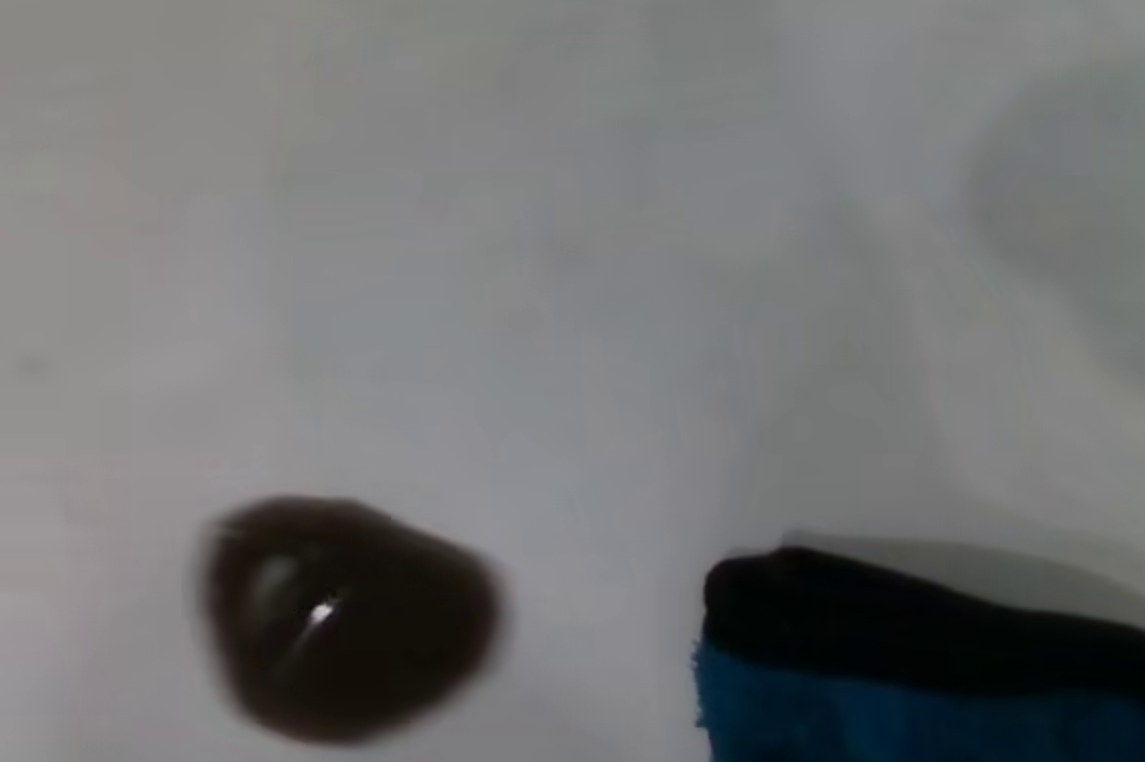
[request] Measured side to side, is the stain at (349,616) larger than 9 centimeters? Return a boolean.
[reply] false
